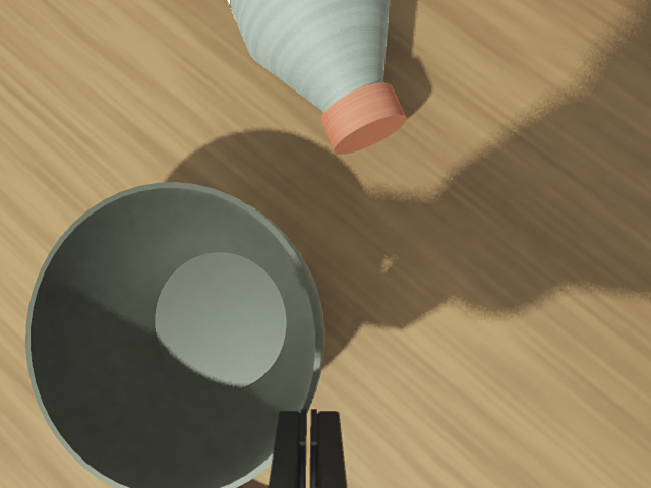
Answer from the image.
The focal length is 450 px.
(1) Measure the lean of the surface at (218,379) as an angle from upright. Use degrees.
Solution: 90°
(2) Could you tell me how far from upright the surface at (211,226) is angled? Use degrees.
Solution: 37°
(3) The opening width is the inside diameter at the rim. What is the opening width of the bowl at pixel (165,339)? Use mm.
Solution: 108 mm
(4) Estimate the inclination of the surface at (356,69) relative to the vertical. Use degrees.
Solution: 57°
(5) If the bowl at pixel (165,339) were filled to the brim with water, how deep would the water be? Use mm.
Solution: 48 mm
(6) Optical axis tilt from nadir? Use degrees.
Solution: 9°
